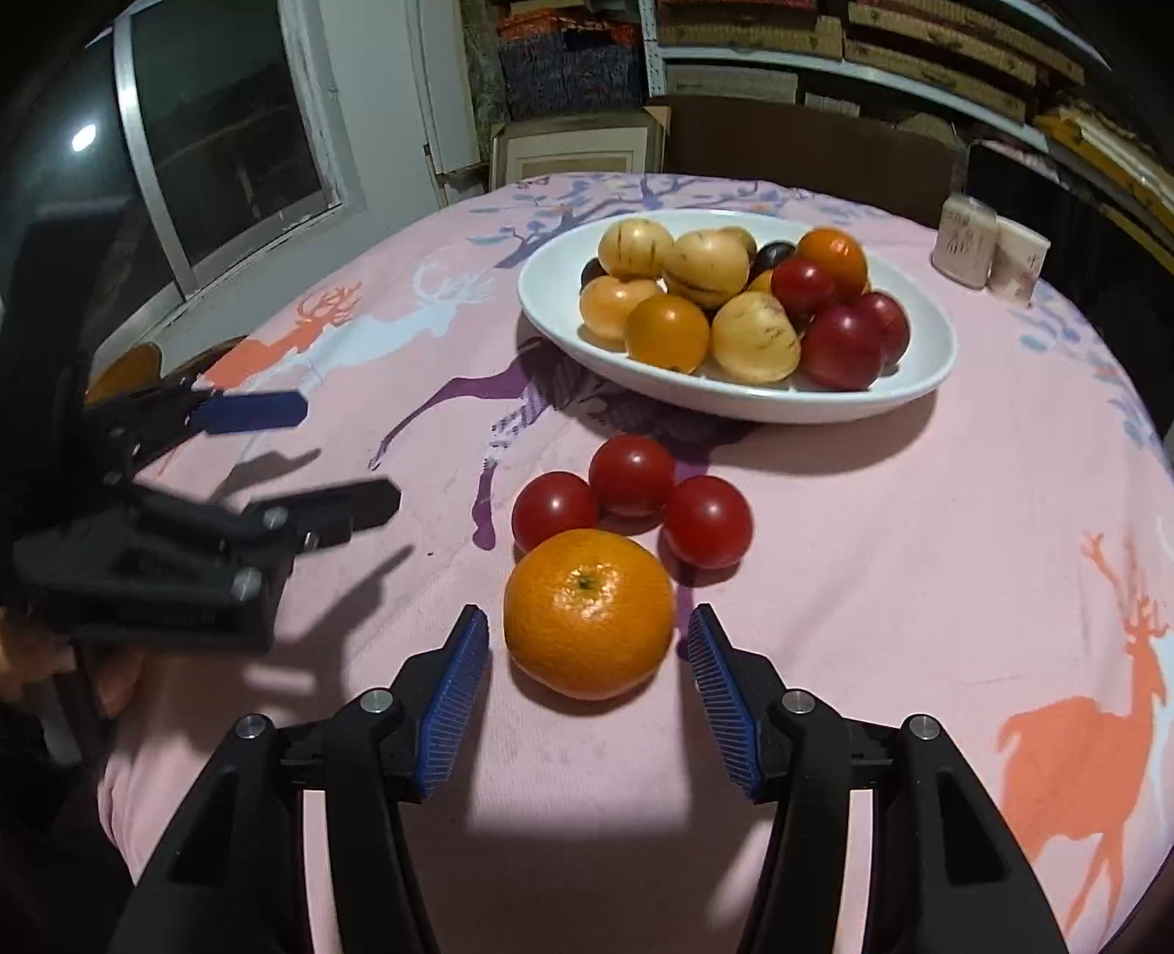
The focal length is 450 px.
(1) Determine whether the big orange at pixel 588,597 is wider than 6 centimetres.
Options: Yes | No
Solution: No
(2) What's the depth to the red fruit at pixel 841,356?
Options: 16.5 centimetres | 1.6 centimetres | 3.5 centimetres | 7.6 centimetres
Solution: 16.5 centimetres
(3) Is the plate or is the big orange at pixel 588,597 the farther one from the camera?
Options: the plate | the big orange
Solution: the plate
